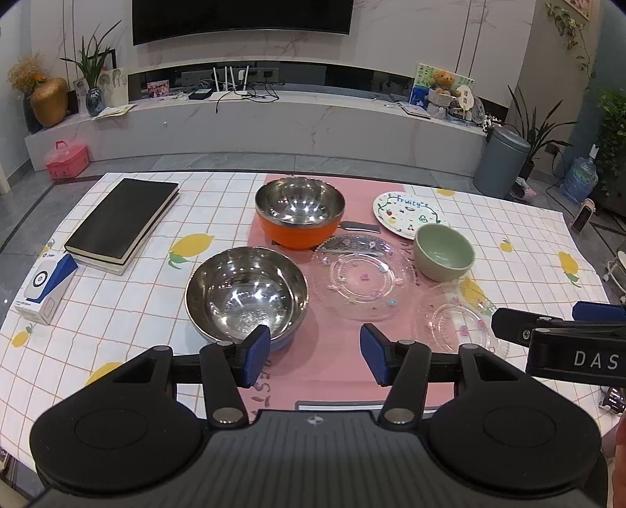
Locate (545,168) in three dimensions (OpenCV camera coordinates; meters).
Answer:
(1.899, -0.761, 1.745)

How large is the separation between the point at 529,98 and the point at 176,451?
225.1 centimetres

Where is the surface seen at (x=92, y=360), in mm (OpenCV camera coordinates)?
(-273, 123, 266)

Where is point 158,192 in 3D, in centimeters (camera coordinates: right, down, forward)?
(-28.4, -12.6, 46.9)

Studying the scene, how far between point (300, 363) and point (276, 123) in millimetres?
1354

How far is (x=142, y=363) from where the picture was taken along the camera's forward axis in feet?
0.262

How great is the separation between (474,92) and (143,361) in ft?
6.640

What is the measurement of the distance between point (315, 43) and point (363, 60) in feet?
0.922

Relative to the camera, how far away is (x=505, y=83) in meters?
1.316

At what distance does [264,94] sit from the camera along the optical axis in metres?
1.346

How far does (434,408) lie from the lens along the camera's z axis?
0.275 metres

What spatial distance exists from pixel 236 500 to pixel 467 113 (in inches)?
74.83

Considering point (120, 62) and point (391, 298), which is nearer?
point (391, 298)

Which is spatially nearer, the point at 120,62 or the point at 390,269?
the point at 390,269

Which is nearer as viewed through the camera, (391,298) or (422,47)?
(391,298)

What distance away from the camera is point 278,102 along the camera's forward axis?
1294 mm

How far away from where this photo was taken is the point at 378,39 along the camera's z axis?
1.227 metres

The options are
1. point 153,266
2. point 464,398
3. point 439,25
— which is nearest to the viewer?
point 464,398

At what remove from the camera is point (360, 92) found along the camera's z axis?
1.527 metres

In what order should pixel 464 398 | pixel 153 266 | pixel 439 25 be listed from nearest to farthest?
1. pixel 464 398
2. pixel 153 266
3. pixel 439 25

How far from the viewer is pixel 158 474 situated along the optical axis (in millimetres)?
37

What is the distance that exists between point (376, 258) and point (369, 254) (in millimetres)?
12

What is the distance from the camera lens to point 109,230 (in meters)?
0.387
